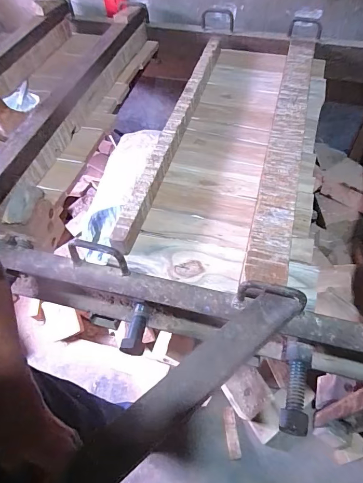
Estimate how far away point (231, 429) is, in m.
1.131
